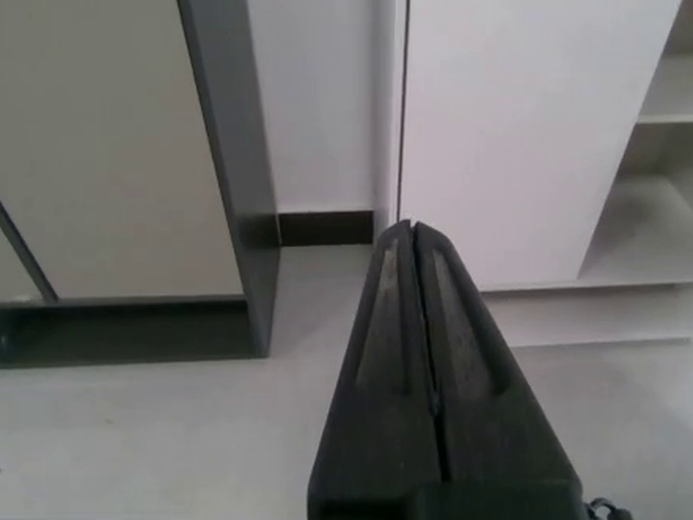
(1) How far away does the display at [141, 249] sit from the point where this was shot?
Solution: The camera can't see the display from here.
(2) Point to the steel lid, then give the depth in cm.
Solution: I don't see any steel lid in this image.
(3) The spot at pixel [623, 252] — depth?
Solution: 69.7 cm
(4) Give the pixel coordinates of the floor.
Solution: [184, 428]
